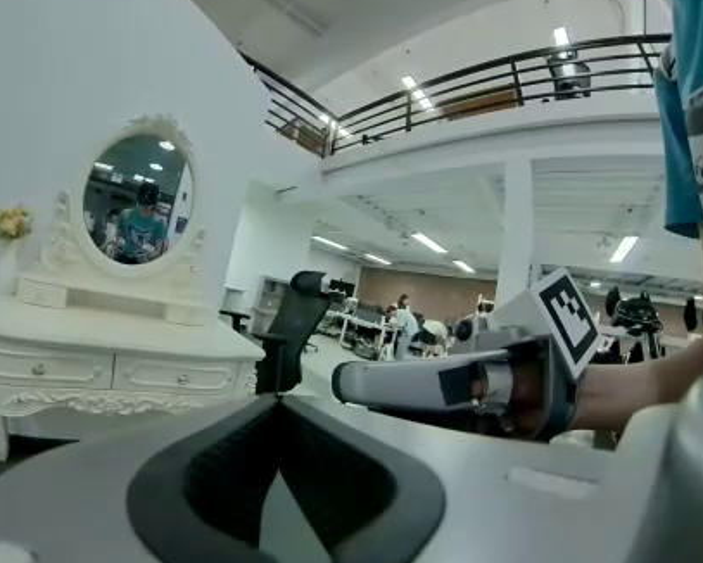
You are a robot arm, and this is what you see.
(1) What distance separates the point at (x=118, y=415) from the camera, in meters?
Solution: about 0.498m
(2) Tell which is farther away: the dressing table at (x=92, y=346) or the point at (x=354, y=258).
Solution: the point at (x=354, y=258)
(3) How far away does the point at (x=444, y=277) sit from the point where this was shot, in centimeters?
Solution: about 634.1cm
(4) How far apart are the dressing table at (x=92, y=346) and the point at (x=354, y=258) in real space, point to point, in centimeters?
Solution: about 557.5cm
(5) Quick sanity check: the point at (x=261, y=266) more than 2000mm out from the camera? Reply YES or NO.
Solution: YES
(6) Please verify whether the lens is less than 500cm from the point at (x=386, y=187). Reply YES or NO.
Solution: YES
